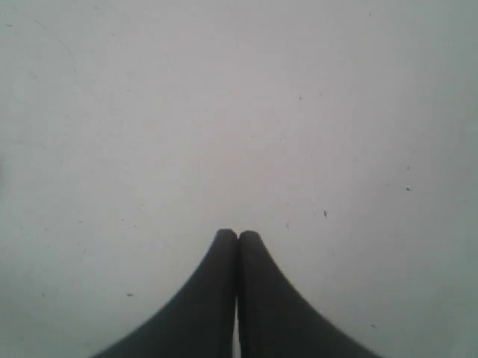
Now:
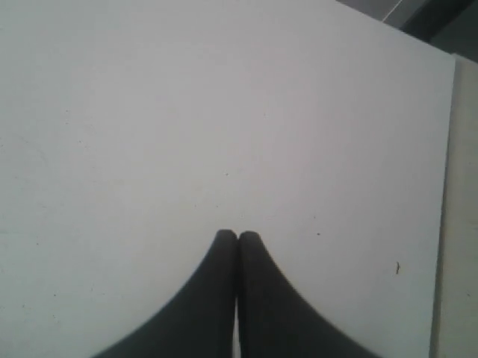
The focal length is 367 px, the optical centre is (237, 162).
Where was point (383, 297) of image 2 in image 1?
[475, 276]
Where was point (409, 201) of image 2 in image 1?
out of view
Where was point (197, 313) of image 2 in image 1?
on the gripper
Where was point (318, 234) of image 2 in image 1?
[410, 190]
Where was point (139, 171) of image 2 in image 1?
[183, 79]
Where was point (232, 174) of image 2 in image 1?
[308, 95]
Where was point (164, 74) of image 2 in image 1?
out of view
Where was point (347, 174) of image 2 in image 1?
[473, 110]
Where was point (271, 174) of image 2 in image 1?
[363, 100]
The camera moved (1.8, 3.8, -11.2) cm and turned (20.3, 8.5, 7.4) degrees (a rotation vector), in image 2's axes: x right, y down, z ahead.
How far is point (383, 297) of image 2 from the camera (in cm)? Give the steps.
Match in image 1: (475, 276)
Lens distortion: small
With the camera's turn undone = (475, 276) rotated by (-20.3, -8.5, -7.4) degrees = (458, 390)
Shift in y = 390 - 297 = 93 px
Pixels from centre = 390 - 162 = 228 px
Depth = (focal length · move down - pixels from centre · move ahead) / shift = (367 · 3.8 - 228 · (-11.2)) / 93 = (1394.6 - (-2553.6)) / 93 = 3948.2 / 93 = 42.5 cm
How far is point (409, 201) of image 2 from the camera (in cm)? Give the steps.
Match in image 1: out of view, so can't triangulate
Estimated depth ≈ 47.0 cm
